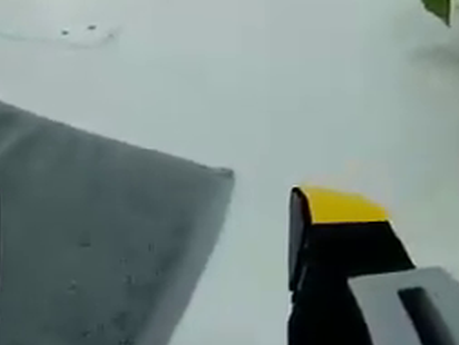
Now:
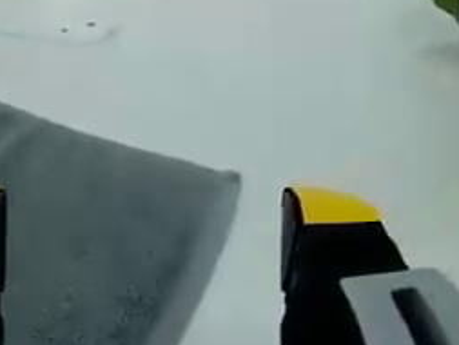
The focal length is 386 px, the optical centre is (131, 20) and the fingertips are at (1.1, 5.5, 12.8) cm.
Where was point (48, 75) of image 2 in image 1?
[49, 77]
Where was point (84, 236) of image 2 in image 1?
[86, 230]
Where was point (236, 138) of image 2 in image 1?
[233, 137]
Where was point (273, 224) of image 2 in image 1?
[276, 221]
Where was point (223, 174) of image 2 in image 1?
[217, 171]
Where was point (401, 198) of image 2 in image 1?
[398, 197]
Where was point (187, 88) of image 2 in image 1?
[185, 89]
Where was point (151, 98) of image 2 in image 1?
[150, 99]
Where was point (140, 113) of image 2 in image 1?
[139, 113]
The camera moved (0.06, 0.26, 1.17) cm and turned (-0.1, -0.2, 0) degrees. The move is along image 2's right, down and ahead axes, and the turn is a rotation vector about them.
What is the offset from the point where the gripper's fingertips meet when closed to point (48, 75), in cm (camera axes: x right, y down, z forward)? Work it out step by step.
Match in image 1: (49, 77)
Lens distortion: small
With the camera's turn undone = (49, 77) rotated by (0.1, 0.2, 0) degrees = (50, 76)
Disparity in x = 50 - 48 = 2 px, too small to triangulate
Depth ≈ 36.5 cm
Right of the camera ≈ -8.1 cm
Down from the camera ≈ 5.3 cm
From the fingertips = (right, down, depth) - fingertips = (-8.1, 5.3, 36.5) - (1.1, 5.5, 12.8) = (-9.2, -0.2, 23.7) cm
Would the fingertips close on that exact spot? no
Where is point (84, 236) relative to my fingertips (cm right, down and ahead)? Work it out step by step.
Match in image 1: (86, 230)
Lens distortion: too large to triangulate
Depth ≈ 19.1 cm
Right of the camera ≈ -2.7 cm
Down from the camera ≈ 12.2 cm
From the fingertips = (right, down, depth) - fingertips = (-2.7, 12.2, 19.1) - (1.1, 5.5, 12.8) = (-3.8, 6.7, 6.3) cm
Would the fingertips close on that exact spot? no
